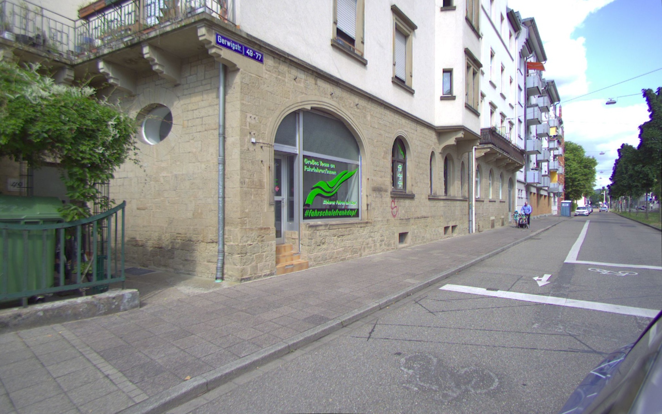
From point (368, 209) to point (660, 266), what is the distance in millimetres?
7307

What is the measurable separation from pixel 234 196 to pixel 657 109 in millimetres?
33606

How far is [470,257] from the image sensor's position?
9809 mm

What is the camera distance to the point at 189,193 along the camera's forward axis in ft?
23.2

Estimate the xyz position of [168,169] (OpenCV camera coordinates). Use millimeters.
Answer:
(-3413, -692, 7393)

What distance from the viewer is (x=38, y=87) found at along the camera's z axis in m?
4.10

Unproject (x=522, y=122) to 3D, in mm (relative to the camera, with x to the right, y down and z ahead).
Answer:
(17347, -6836, 30371)

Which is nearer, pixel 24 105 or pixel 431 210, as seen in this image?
pixel 24 105

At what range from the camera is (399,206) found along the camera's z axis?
37.6ft

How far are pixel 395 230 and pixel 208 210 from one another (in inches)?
252

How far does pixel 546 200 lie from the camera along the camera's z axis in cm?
4317

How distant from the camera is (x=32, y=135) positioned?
3.96 m

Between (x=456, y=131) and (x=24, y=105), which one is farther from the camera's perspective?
(x=456, y=131)

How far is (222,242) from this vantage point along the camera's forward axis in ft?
21.4

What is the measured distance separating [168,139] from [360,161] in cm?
517

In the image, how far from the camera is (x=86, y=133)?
442 centimetres

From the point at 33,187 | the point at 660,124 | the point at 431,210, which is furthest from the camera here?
the point at 660,124

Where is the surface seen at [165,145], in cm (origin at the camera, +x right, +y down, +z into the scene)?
(-349, -119, 743)

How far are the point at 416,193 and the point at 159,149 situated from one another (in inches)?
341

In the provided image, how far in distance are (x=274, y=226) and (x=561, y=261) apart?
25.5 ft

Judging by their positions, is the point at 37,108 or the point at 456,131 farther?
the point at 456,131

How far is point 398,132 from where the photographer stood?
11468mm

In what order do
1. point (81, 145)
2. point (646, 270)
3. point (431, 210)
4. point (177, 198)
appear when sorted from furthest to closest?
point (431, 210)
point (646, 270)
point (177, 198)
point (81, 145)
